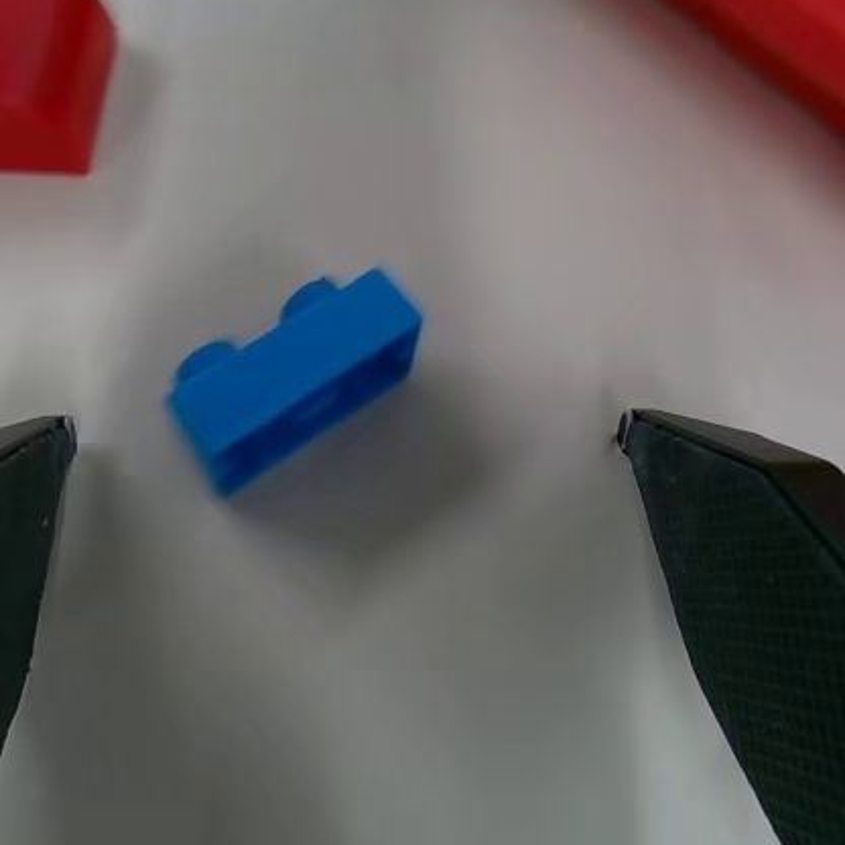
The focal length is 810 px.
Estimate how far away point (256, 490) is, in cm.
10.3
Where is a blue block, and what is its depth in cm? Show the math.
Position in the image: (295, 378)
Endpoints: (186, 441), (406, 294)
Apparent size = sqrt((406 - 186)**2 + (441 - 294)**2) = 265 px
Physical size ~ 3.1 cm
Distance from the camera = focal length * physical size / apparent size = 810 * 3.1 / 265 = 9.5 cm
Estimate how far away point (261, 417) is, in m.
0.09
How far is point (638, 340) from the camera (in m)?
0.11
